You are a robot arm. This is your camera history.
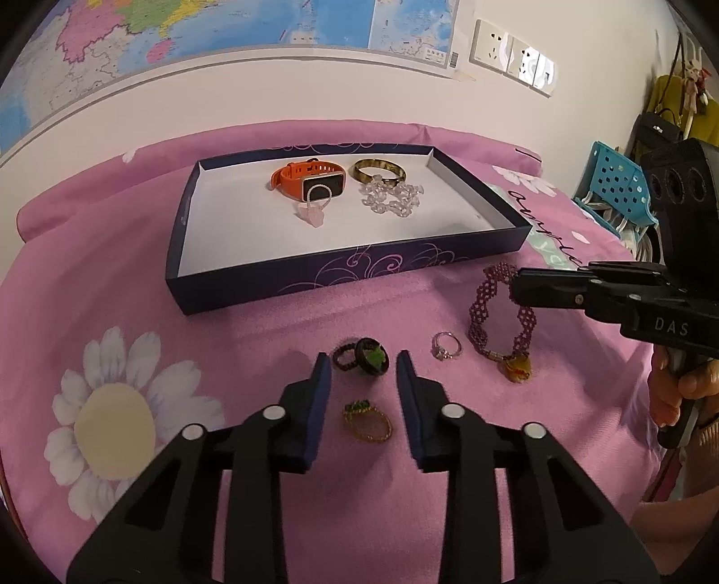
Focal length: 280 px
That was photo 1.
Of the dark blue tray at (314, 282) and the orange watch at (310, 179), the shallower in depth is the dark blue tray.
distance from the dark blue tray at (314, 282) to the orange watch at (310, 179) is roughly 11 cm
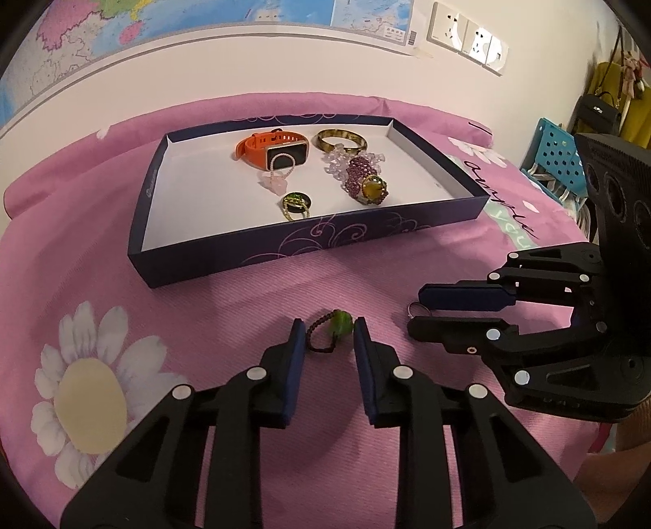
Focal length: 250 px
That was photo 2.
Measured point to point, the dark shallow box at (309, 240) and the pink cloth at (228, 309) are 6 cm apart.
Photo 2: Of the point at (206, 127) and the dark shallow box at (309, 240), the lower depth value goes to the dark shallow box at (309, 240).
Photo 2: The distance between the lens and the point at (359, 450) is 9 cm.
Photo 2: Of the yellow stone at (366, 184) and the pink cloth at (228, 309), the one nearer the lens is the pink cloth.
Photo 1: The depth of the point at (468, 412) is 7 cm.
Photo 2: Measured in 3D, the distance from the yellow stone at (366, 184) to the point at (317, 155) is 8 cm.
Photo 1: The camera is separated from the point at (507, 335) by 17 cm.
